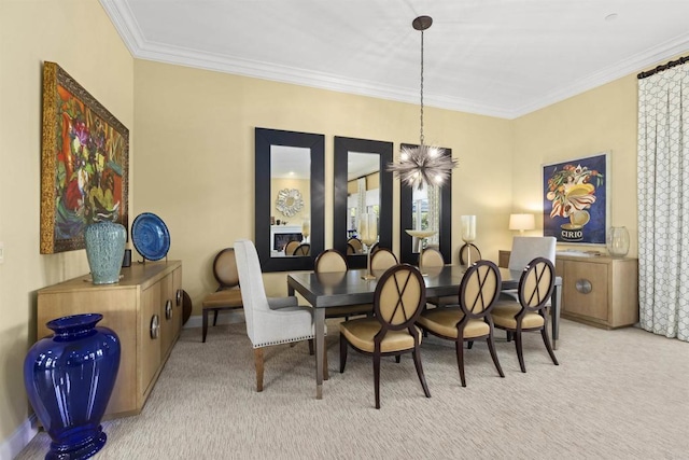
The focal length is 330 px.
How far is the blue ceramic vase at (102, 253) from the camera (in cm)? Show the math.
Endpoints: (105, 221), (105, 284)
True size ~ 39.3 cm
Size in pixels = 284 - 221 = 63 px
Distance = focal length * true size / size in pixels = 330 * 39.3 / 63 = 205.9 cm
